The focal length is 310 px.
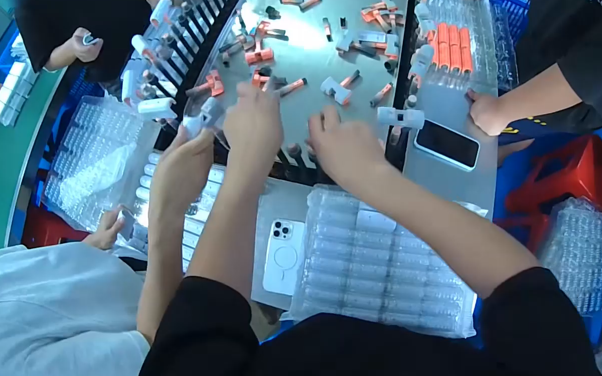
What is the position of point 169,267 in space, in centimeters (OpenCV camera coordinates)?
(-18.5, 11.2, 39.5)

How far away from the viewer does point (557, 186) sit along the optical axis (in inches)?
38.30

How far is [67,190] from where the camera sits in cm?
67.7

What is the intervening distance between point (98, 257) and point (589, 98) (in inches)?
40.81

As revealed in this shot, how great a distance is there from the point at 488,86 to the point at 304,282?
0.69m

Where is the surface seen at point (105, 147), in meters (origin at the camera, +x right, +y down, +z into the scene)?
(-0.529, -0.103, 0.705)

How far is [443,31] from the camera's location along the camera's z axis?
28.05 inches

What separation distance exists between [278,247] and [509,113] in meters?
0.60

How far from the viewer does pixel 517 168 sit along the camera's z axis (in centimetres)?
143.9

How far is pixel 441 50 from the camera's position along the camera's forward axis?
0.70 meters

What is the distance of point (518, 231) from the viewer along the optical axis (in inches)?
44.72

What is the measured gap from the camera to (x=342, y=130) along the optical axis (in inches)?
15.39

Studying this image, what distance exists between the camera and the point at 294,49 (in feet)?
2.64

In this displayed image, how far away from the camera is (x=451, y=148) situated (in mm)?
1161

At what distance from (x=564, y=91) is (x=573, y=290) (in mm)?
686

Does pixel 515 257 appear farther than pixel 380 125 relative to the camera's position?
No

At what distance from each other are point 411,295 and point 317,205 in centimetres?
26.9

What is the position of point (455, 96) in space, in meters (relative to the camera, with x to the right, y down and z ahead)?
(0.394, -0.233, 0.696)

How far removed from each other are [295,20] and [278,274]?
0.72 meters
